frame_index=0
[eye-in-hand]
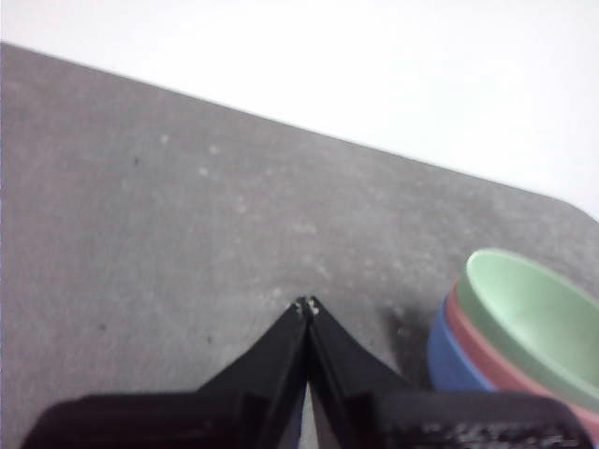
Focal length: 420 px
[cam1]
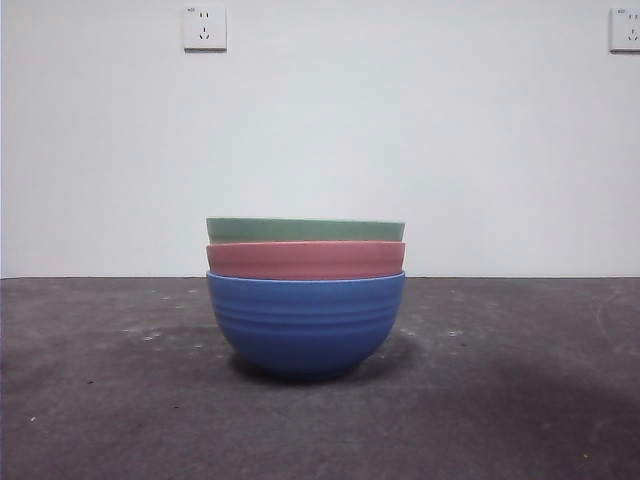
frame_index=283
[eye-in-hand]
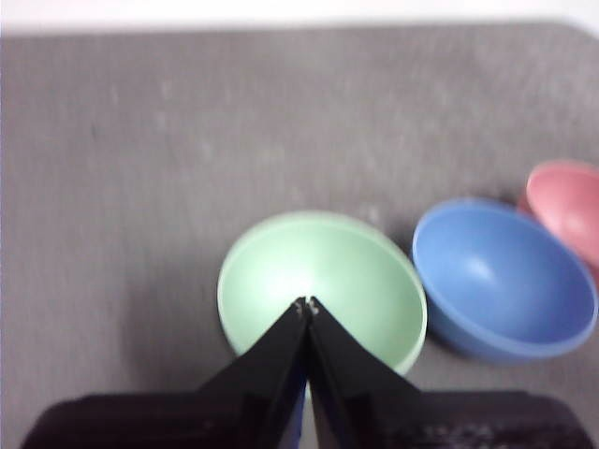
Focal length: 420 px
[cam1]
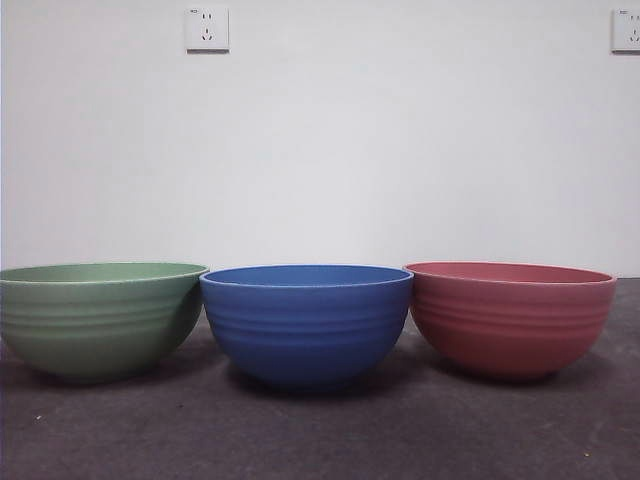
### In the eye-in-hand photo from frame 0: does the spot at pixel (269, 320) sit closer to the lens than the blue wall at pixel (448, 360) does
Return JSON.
{"estimate": false}

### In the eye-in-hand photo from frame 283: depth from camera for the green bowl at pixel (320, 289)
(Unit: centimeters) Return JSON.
{"estimate_cm": 37.7}

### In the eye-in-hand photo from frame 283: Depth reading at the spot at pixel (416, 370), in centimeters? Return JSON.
{"estimate_cm": 35.3}

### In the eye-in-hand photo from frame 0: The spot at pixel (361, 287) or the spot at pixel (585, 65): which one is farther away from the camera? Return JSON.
{"estimate": "spot at pixel (585, 65)"}

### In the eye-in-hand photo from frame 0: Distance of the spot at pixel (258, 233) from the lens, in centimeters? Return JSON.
{"estimate_cm": 46.7}

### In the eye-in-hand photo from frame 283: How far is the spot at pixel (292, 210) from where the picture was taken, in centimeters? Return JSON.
{"estimate_cm": 45.5}

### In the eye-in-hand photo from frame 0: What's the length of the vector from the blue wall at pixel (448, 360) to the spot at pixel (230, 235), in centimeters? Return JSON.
{"estimate_cm": 24.4}

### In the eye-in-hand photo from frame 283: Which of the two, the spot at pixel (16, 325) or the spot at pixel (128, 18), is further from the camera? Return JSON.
{"estimate": "spot at pixel (128, 18)"}

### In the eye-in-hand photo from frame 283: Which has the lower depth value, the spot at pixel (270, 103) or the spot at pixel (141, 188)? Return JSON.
{"estimate": "spot at pixel (141, 188)"}

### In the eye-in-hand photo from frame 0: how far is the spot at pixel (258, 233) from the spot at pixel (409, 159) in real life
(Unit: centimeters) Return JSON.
{"estimate_cm": 55.6}

